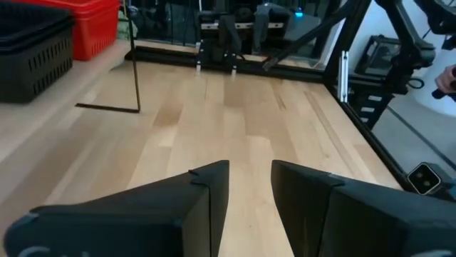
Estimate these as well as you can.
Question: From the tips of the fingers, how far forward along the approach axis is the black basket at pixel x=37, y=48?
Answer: 11.7 cm.

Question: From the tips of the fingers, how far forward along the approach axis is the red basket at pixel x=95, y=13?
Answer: 21.1 cm.

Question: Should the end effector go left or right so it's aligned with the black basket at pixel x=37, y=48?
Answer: Left.

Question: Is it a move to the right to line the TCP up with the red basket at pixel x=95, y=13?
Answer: No.

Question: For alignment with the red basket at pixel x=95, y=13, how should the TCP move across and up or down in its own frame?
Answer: Left 17.3 cm, then up 9.5 cm.

